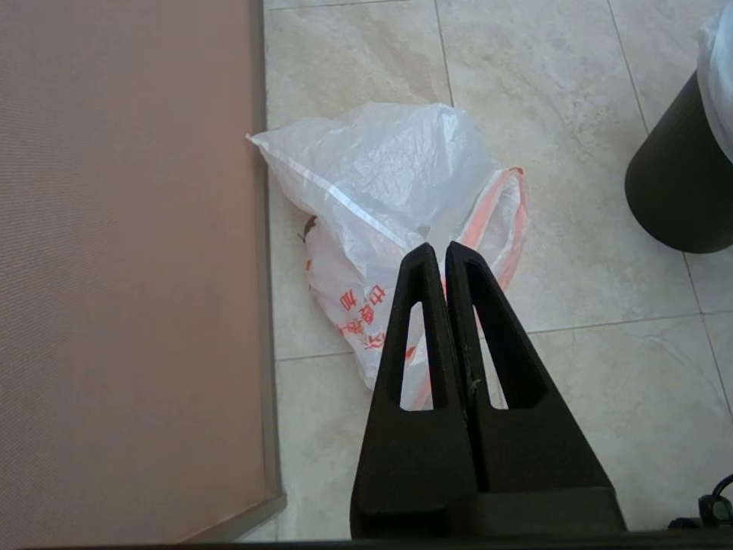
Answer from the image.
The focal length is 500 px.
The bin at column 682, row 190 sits 0.598 meters from the camera.
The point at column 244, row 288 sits 0.583 meters from the camera.
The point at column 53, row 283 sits 0.309 meters from the camera.
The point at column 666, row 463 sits 0.619 meters from the camera.
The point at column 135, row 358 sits 0.374 meters from the camera.
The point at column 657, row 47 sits 0.839 meters from the camera.
